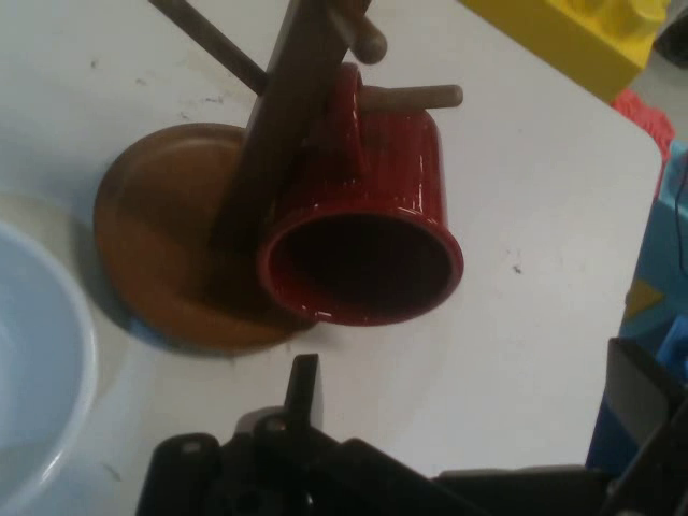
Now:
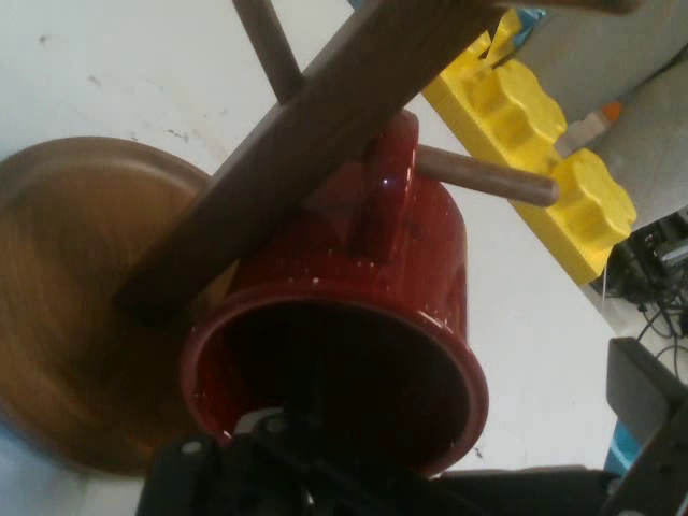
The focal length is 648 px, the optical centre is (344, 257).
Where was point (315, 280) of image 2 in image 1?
[316, 205]
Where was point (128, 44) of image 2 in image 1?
[153, 41]
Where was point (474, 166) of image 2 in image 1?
[400, 93]
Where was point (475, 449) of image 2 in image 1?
[513, 267]
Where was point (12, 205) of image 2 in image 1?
[123, 202]
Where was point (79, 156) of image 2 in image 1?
[151, 151]
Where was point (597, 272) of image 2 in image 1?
[641, 65]
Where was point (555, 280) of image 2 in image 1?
[575, 100]
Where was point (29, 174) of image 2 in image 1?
[125, 177]
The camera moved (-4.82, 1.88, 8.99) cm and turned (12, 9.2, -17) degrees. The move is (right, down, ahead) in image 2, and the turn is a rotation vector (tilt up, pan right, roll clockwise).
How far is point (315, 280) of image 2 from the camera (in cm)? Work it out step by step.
Match in image 1: (316, 205)
Lens distortion: small
With the camera's turn undone = (316, 205) rotated by (-12, -9.2, 17) degrees = (208, 318)
Disparity in x = 208 - 315 = -107 px
Pixels from centre = 208 - 344 = -136 px
Depth = (focal length × move right - pixels from centre × move ahead) / disparity = (648 × (-4.82) - (-136) × 8.99) / (-107) = (-3123.36 - (-1222.64)) / (-107) = -1900.72 / (-107) = 17.8 cm
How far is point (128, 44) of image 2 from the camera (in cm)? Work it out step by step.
Match in image 1: (153, 41)
Lens distortion: small
With the camera's turn undone = (153, 41) rotated by (-12, -9.2, 17) degrees = (102, 114)
Disparity in y = 114 - 44 = 70 px
Pixels from centre = 114 - 257 = -143 px
Depth = (focal length × move down - pixels from centre × move ahead) / disparity = (648 × 1.88 - (-143) × 8.99) / 70 = (1218.24 - (-1285.57)) / 70 = 2503.81 / 70 = 35.8 cm
